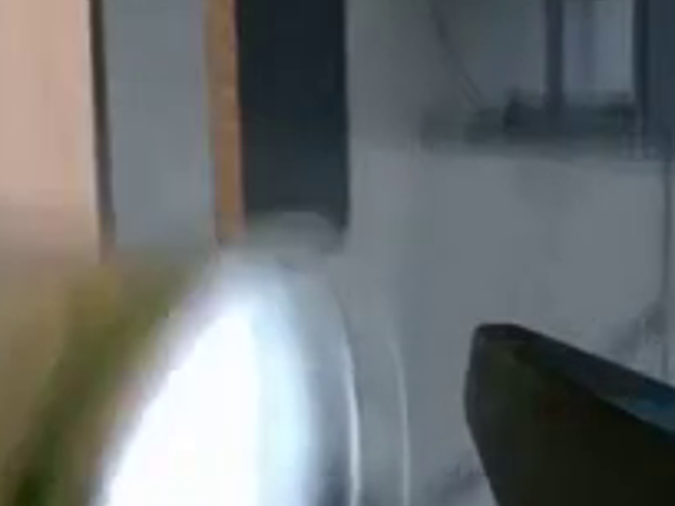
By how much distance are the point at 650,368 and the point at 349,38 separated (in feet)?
8.69

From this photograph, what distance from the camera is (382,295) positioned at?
2426 mm

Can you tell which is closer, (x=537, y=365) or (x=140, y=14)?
(x=537, y=365)

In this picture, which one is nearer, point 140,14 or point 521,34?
point 140,14

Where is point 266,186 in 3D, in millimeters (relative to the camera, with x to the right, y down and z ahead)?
(-131, -119, 1956)

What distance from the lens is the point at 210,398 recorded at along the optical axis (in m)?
0.12

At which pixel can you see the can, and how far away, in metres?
(97,471), 0.105 metres

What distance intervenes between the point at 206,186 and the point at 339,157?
45.2 centimetres

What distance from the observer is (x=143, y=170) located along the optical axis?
5.407ft

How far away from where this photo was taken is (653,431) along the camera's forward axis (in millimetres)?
90

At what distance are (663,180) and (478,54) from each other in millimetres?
1796

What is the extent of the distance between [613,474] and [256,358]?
4.3cm

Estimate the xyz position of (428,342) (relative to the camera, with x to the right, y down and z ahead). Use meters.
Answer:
(0.196, 0.207, 2.687)

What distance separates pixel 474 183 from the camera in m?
2.83

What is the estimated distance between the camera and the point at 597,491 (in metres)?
0.10

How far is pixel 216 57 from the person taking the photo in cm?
179.3

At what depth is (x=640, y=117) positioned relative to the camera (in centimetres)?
246.3
